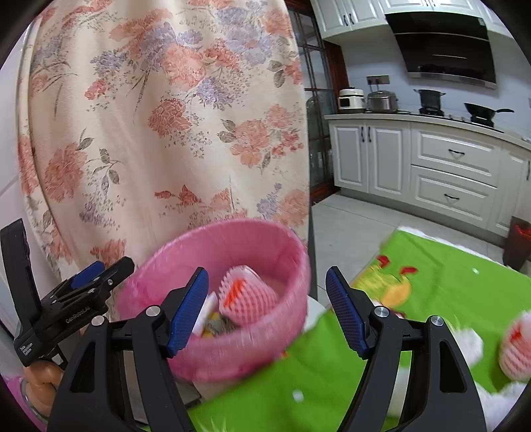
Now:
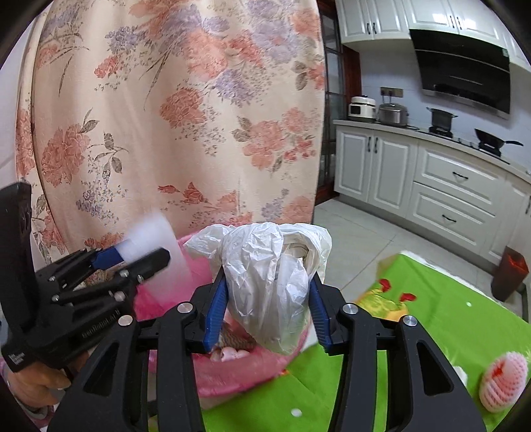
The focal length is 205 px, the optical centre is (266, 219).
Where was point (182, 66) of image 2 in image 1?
[163, 80]
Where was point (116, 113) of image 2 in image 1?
[109, 129]
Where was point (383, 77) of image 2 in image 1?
[368, 67]
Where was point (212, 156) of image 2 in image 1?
[200, 158]
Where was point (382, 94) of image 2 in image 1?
[369, 83]
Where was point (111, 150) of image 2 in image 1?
[107, 164]
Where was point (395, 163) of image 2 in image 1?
[390, 149]
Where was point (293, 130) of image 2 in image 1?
[277, 126]
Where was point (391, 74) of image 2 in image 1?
[375, 62]
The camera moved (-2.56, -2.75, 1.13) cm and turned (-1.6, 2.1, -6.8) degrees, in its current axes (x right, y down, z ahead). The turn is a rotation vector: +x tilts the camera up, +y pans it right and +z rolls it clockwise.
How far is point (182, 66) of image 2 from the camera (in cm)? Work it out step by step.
Same point in image 1: (163, 80)
Lens distortion: too large to triangulate
Depth ≈ 24.2 cm
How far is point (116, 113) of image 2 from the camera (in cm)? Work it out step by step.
Same point in image 1: (109, 129)
Lens distortion: too large to triangulate
Depth ≈ 23.6 cm
